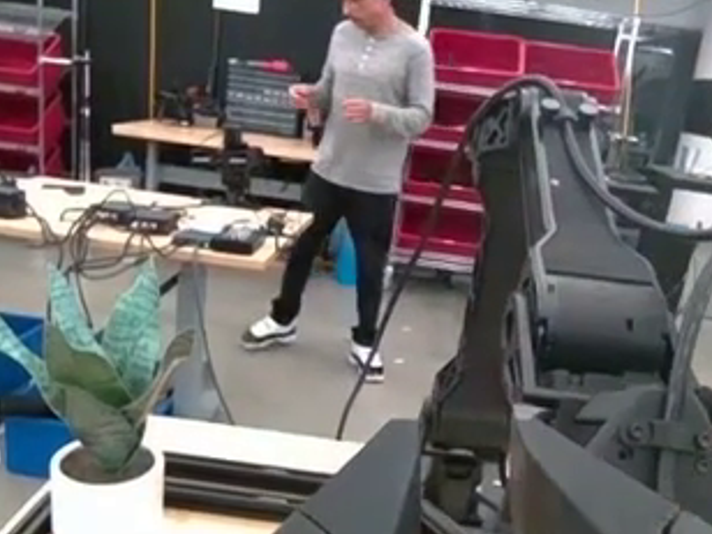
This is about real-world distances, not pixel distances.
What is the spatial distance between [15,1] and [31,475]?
11.593ft

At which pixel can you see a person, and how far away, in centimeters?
[357, 137], 311.9 centimeters

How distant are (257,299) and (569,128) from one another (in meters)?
3.798

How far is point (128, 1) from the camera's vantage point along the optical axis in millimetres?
4781

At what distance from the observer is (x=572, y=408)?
0.307 meters

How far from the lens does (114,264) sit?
7.022 ft

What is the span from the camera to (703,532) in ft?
0.217

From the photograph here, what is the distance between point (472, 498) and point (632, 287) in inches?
16.29

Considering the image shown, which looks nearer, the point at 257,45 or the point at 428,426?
the point at 428,426

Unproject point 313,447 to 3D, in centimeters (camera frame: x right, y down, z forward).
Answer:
(-4.8, 21.0, 86.2)

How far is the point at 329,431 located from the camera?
9.052ft

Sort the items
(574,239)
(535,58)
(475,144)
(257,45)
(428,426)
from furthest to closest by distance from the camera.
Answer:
(257,45) → (535,58) → (428,426) → (475,144) → (574,239)

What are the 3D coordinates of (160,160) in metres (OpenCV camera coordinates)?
(-1.174, -0.636, 4.679)

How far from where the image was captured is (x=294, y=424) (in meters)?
2.792

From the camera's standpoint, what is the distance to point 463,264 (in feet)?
14.848

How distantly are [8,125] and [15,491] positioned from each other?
2999mm

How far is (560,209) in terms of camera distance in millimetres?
401

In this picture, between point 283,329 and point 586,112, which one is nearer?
point 586,112
